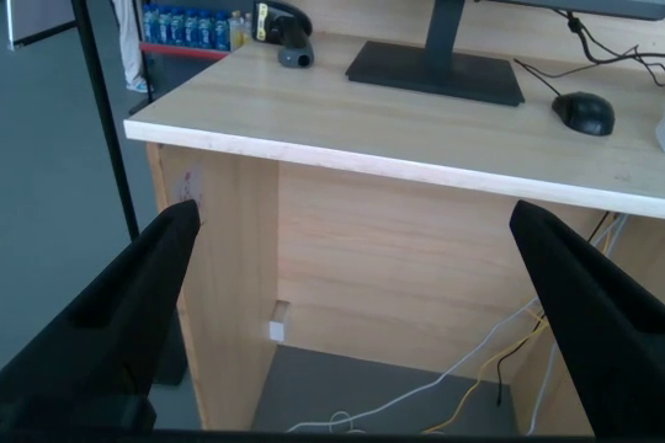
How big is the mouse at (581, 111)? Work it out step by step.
Real size ≈ 7.4 cm
Endpoints: (552, 104), (614, 120)
Size in pixels = √((614 - 552)² + (120 - 104)²) = 64 px
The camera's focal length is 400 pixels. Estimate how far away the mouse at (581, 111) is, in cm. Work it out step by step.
Depth = focal length · real size / size in pixels = 400 · 7.4 / 64 = 46.2 cm
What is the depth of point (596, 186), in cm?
35.1
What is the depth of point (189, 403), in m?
1.115
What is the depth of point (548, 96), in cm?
56.4
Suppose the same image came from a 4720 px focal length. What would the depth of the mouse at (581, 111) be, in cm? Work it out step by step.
Depth = focal length · real size / size in pixels = 4720 · 7.4 / 64 = 545.8 cm
